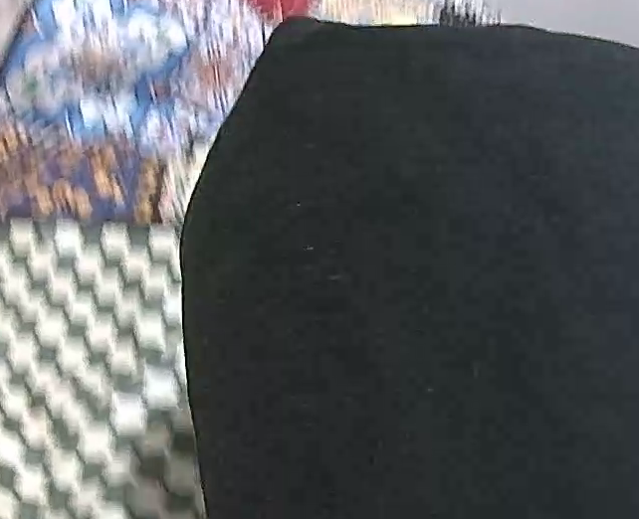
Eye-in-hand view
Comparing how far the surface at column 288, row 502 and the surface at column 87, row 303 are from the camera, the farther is the surface at column 87, row 303.
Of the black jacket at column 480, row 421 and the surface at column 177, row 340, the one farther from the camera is the surface at column 177, row 340.
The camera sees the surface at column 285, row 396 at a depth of nine centimetres.
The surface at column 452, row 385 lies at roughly nine centimetres from the camera.
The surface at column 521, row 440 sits eight centimetres from the camera.
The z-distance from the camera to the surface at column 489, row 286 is nine centimetres.
